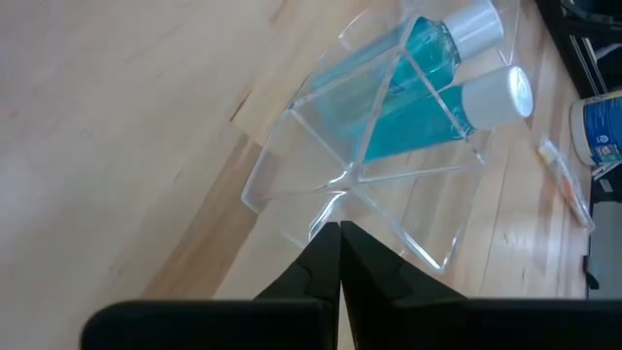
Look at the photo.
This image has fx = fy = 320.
Of the two, the spot at <253, 263> and the spot at <124, 213>, the farther is the spot at <253, 263>.
Measured from the camera, the spot at <582, 28> is 463 mm away.
In this photo, of the spot at <443, 184> and the spot at <38, 227>, the more distant one is the spot at <443, 184>.
